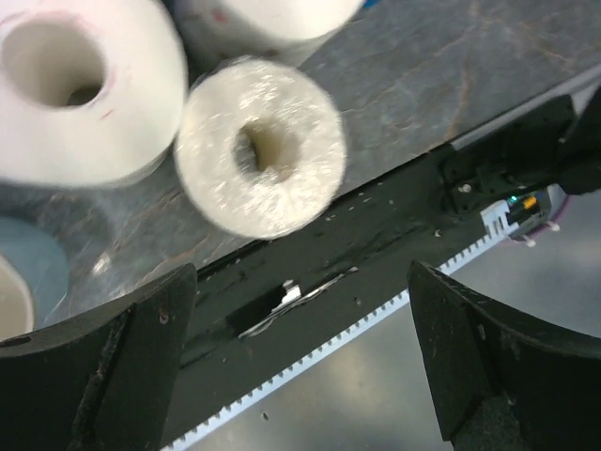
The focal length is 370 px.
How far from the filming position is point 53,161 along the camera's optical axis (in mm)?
161

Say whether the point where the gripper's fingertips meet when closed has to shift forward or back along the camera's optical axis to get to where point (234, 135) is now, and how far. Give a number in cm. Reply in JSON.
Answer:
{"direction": "forward", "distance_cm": 4.7}

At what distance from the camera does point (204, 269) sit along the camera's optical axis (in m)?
0.309

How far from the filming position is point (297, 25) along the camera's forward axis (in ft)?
0.642

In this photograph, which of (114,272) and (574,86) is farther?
(574,86)

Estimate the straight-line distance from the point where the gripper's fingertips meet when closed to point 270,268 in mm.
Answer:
180

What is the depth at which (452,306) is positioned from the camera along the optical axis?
0.105 m

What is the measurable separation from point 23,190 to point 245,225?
17.4cm

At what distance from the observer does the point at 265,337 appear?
0.330m

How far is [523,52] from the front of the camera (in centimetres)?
40.3

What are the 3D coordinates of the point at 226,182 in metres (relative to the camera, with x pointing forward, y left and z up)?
(0.199, 0.043, 0.024)

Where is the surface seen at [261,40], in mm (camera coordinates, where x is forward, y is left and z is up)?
(201, 24, 102)

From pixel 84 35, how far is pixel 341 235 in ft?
0.802

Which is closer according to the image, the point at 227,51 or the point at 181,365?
the point at 227,51

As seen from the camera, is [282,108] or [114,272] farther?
[114,272]

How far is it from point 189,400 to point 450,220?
306 mm

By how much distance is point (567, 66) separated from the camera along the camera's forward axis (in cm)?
43.0

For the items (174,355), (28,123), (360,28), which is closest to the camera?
(174,355)

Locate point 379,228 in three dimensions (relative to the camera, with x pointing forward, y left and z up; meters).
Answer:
(0.360, -0.072, -0.002)

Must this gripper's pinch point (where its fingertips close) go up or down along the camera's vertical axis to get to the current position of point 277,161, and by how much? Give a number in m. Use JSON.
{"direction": "up", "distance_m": 0.057}

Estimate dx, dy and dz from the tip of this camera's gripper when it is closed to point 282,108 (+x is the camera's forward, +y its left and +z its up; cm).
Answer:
(5.4, 1.1, 8.4)

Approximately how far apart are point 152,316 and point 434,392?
92mm

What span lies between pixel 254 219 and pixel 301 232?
128 mm

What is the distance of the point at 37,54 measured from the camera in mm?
165

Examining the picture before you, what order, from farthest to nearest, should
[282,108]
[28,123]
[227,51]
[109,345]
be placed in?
1. [227,51]
2. [282,108]
3. [28,123]
4. [109,345]

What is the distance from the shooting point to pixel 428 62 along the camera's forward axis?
14.20 inches

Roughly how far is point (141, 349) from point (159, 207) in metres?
0.209
